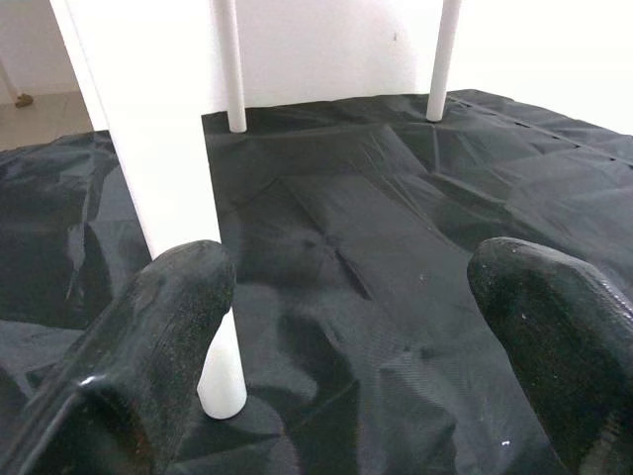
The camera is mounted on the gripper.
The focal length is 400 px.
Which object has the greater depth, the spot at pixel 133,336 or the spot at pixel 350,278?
The spot at pixel 350,278
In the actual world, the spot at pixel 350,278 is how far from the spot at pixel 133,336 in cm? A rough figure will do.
~25 cm
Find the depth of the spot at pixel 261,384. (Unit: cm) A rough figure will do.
~24 cm
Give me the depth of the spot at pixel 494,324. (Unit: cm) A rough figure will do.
~9 cm
